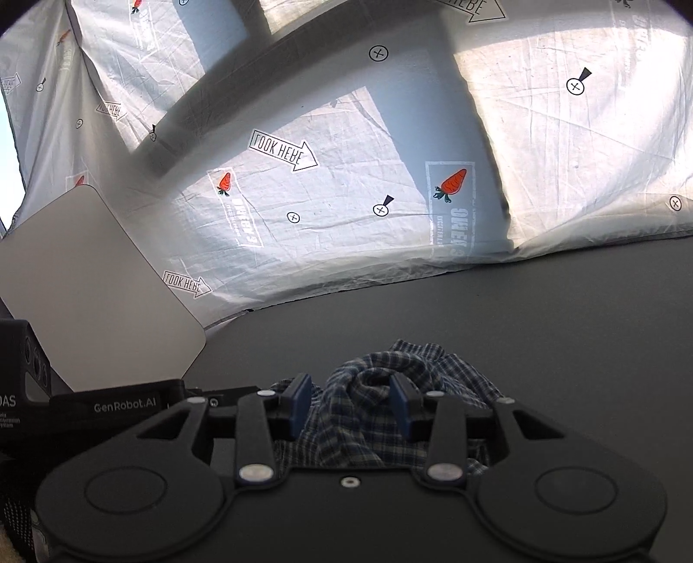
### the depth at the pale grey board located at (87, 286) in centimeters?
approx. 55.1 centimetres

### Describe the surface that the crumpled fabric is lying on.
A plain dark grey surface

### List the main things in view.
Gripper, crumpled cloth, printed curtain, pale panel, dark surface

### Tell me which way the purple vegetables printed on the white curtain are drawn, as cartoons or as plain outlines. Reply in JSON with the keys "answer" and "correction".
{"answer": "cartoons", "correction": "The vegetables printed on the curtain are orange carrots, not purple."}

